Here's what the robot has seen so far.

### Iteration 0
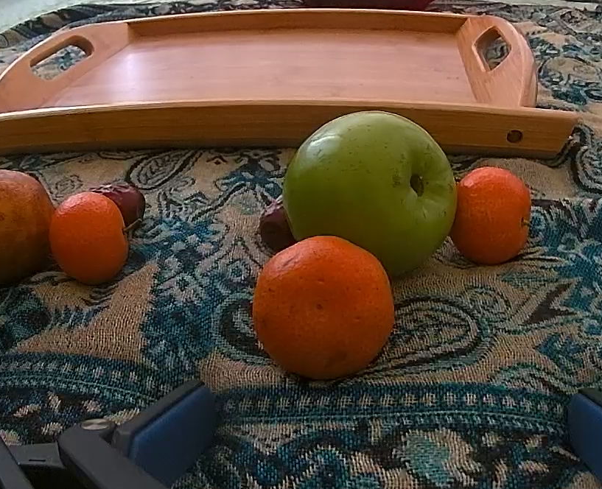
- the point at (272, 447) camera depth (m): 0.134
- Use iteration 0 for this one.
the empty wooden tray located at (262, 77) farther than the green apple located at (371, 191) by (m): 0.192
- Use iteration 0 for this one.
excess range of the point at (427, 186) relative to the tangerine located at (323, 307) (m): 0.026

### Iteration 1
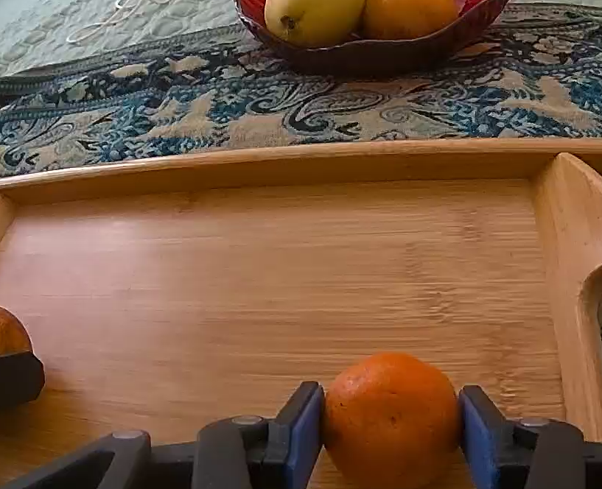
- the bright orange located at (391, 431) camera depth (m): 0.120
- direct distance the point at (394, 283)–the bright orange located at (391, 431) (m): 0.099

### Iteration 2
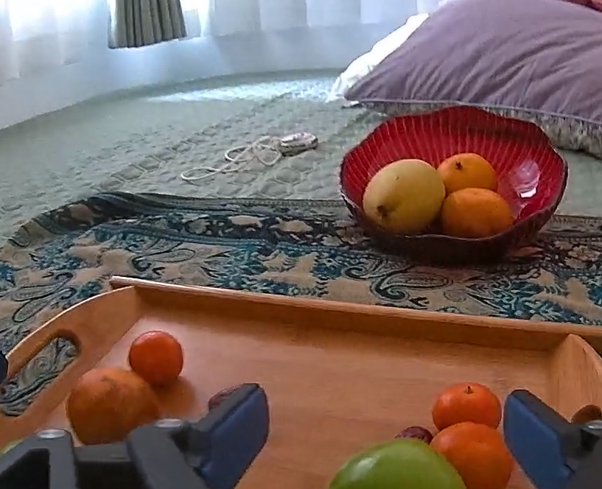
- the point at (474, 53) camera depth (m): 0.854

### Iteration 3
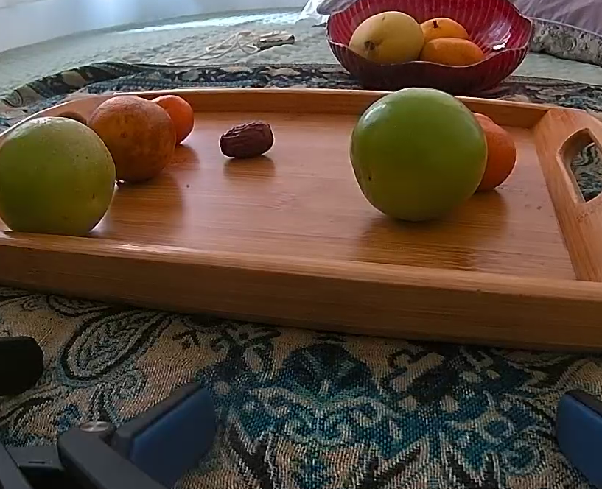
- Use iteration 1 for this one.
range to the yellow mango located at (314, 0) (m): 0.344
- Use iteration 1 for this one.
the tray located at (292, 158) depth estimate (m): 0.261
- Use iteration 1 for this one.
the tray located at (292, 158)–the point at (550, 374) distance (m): 0.153
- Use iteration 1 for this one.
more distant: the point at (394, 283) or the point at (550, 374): point at (394, 283)
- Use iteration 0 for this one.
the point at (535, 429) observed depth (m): 0.128
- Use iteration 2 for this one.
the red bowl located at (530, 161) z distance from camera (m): 0.509
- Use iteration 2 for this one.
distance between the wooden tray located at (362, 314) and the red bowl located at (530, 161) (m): 0.270
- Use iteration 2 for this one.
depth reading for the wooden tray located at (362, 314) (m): 0.362
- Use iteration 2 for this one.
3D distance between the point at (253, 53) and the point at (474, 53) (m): 1.018
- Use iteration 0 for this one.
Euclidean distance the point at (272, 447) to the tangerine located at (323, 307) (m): 0.039
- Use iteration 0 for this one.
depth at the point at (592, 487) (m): 0.110
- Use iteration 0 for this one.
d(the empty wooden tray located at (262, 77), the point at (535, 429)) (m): 0.292
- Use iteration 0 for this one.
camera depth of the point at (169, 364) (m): 0.162
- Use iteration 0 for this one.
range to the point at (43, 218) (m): 0.196
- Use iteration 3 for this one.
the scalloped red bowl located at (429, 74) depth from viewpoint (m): 0.476
